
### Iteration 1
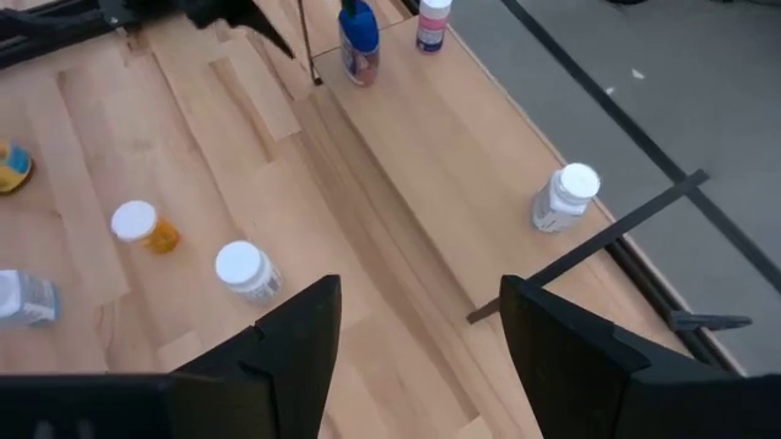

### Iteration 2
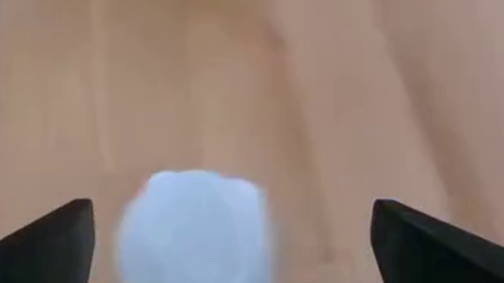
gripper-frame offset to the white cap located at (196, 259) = Left by 0.9 cm; down by 1.4 cm; forward by 0.5 cm.
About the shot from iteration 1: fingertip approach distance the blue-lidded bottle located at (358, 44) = 41.0 cm.
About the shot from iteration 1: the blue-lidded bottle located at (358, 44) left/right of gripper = Left.
